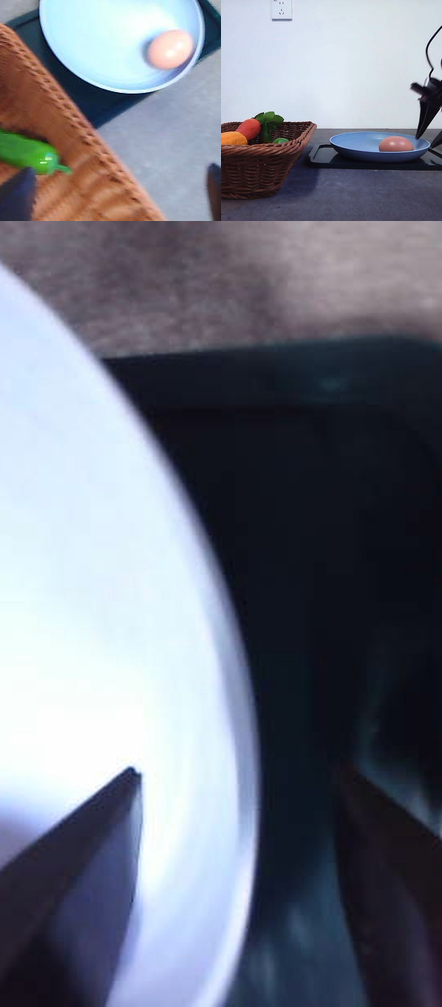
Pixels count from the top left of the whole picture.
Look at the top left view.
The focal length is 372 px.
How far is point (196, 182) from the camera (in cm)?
42.1
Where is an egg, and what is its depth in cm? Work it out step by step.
Location: (169, 48)
Edges: (148, 61), (192, 38)
Size in pixels = sqrt((192 - 148)^2 + (61 - 38)^2) = 50 px
Real size: about 6.1 cm
Depth = focal length * real size / size in pixels = 372 * 6.1 / 50 = 45.4 cm
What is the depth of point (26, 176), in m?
0.115
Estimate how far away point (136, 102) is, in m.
0.443
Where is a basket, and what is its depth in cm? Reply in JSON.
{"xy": [99, 175], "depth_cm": 35.5}
